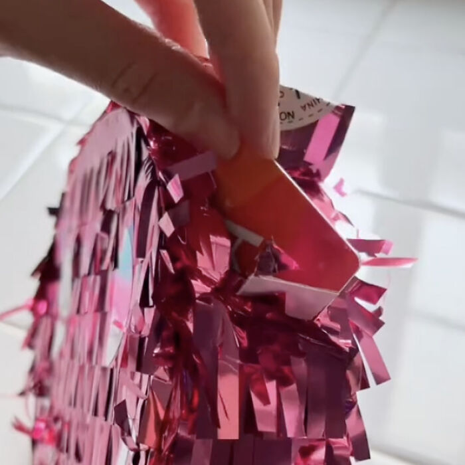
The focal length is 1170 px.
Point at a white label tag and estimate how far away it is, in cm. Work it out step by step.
Pixel: (300, 108)
Edges: (279, 108), (333, 109)
Apparent size = sqrt((333 - 279)**2 + (109 - 108)**2) = 54 px
Real size ~ 2.8 cm
Depth = focal length * real size / apparent size = 1170 * 2.8 / 54 = 60.7 cm
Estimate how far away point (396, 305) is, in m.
0.816
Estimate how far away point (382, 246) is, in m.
0.648
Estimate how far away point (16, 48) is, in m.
0.549
